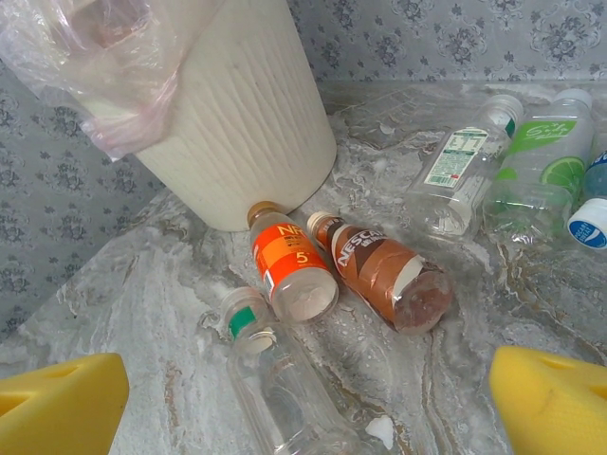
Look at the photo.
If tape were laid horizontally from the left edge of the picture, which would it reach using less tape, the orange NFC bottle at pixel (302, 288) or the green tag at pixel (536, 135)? the orange NFC bottle
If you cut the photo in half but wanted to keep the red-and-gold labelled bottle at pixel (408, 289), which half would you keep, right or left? right
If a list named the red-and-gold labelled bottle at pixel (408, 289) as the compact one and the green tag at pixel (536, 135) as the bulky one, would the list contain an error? yes
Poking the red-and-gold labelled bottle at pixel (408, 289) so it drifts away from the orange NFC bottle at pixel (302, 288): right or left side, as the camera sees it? left
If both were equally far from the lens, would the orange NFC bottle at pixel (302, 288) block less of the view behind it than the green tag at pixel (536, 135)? no
